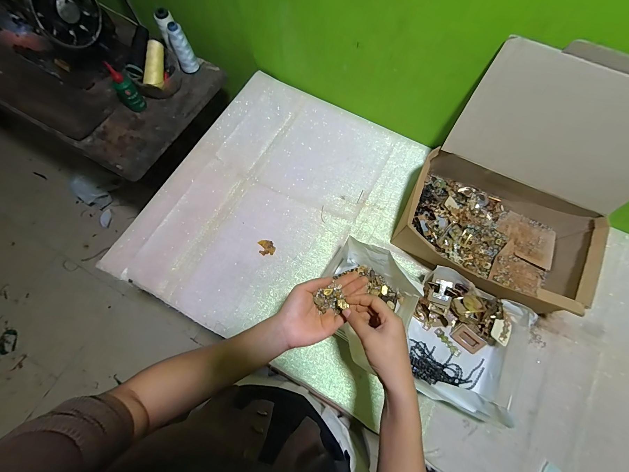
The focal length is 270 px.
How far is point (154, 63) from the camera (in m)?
0.655
